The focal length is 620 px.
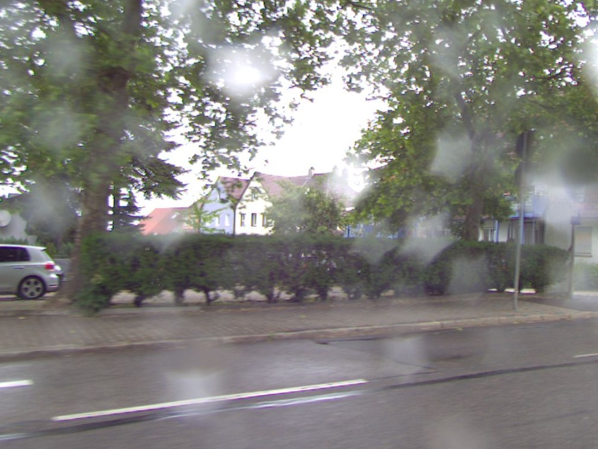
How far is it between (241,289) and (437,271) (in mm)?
4784

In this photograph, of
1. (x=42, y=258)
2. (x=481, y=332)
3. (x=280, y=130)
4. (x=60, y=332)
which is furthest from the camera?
(x=42, y=258)

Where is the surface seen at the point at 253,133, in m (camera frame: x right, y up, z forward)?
(-1.09, 2.09, 14.83)

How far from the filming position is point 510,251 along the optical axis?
15934 mm

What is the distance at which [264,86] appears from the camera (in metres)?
12.9

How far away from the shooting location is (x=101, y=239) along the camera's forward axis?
1047 centimetres

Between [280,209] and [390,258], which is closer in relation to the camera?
[390,258]

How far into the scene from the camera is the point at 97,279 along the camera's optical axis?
10.5 m

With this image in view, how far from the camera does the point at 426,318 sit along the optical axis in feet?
36.1

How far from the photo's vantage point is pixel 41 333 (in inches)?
330

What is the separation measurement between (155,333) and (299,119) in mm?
5709

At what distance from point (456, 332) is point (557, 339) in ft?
4.74

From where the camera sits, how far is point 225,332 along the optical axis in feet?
29.7

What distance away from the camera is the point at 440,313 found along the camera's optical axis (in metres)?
11.3

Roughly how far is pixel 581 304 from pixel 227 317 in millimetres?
7777

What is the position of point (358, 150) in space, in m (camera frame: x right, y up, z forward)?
(1.91, 2.27, 19.79)

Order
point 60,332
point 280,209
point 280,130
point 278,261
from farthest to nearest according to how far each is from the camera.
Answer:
point 280,209 > point 280,130 > point 278,261 > point 60,332

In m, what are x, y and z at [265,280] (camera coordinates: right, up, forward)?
(-0.65, -1.05, 12.13)

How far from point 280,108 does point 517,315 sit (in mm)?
6133

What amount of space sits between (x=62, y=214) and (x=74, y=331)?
26149 mm

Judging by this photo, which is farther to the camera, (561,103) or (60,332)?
(561,103)

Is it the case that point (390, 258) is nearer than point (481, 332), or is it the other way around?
point (481, 332)

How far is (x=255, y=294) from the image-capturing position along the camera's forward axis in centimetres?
1442
